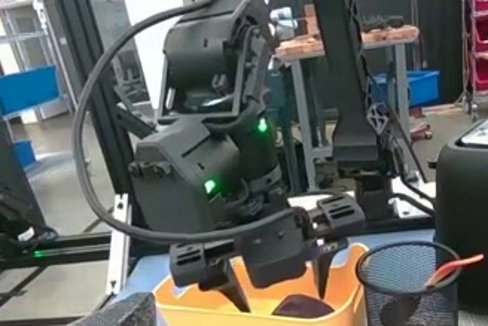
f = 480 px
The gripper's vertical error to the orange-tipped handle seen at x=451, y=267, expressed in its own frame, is 8.4 centimetres down.
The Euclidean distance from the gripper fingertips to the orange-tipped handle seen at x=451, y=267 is 24.1 centimetres.
